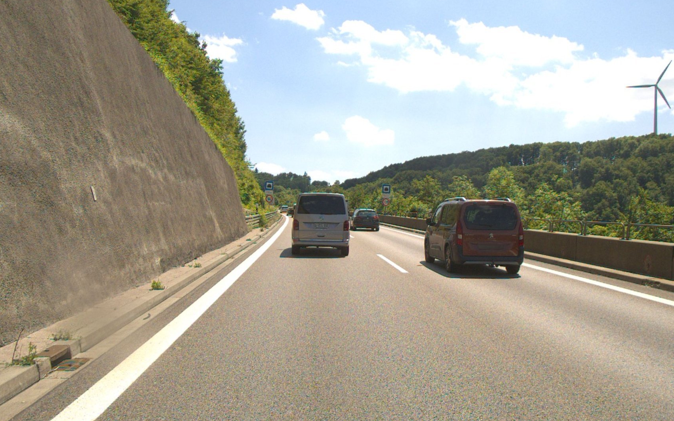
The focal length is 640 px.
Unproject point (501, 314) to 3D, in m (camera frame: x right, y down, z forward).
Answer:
(2.43, 1.46, 9.50)

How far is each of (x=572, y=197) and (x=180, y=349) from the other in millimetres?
38226

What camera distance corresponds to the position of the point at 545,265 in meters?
17.9

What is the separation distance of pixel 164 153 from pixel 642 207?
2229 centimetres

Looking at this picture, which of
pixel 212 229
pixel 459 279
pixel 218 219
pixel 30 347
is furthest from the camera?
pixel 218 219

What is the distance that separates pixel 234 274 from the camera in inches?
557

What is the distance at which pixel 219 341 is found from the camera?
721 centimetres

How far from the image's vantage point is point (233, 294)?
10891 mm

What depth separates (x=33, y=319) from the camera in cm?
676

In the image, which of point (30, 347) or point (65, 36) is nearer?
point (30, 347)

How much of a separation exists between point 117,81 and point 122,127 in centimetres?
107

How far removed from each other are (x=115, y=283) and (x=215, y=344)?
3.46 metres

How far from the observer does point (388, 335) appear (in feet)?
25.5

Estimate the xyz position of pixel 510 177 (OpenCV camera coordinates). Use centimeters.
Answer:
(1253, -226, 4636)

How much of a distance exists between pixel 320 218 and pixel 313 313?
1045 cm

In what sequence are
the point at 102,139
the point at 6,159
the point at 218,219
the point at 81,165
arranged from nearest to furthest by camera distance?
the point at 6,159 < the point at 81,165 < the point at 102,139 < the point at 218,219

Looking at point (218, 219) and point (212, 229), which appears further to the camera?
point (218, 219)

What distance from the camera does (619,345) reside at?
756 cm

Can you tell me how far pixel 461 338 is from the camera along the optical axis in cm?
772

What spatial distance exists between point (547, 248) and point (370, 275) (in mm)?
9267

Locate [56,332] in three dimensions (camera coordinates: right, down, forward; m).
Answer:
(-3.02, 1.25, 6.86)

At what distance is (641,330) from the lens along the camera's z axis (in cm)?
841

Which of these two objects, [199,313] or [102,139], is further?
[102,139]
